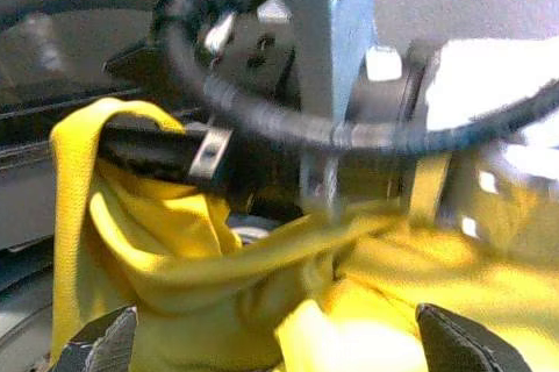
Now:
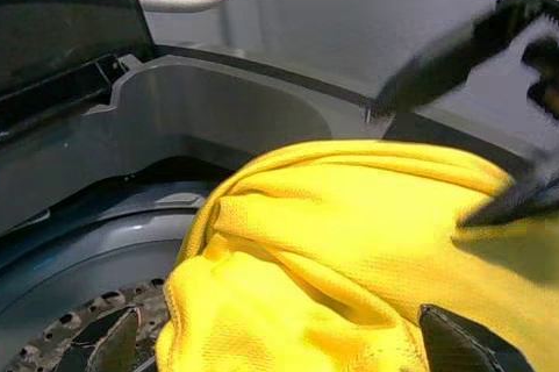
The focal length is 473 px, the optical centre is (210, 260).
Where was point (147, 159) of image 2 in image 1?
hidden
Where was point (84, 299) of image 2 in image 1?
hidden
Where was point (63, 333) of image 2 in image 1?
hidden
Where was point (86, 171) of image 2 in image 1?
hidden
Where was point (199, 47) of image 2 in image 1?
hidden
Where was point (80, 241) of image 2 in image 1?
hidden
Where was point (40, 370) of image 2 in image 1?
out of view
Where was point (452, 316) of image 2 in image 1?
on the gripper
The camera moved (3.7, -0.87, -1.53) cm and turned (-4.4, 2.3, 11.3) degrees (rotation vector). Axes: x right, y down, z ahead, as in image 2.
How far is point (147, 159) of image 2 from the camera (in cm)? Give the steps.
Match in image 1: hidden, so can't triangulate
Depth by eye ≈ 44.4 cm
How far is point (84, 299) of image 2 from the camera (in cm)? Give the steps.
Match in image 1: hidden, so can't triangulate
Depth by eye ≈ 50.7 cm
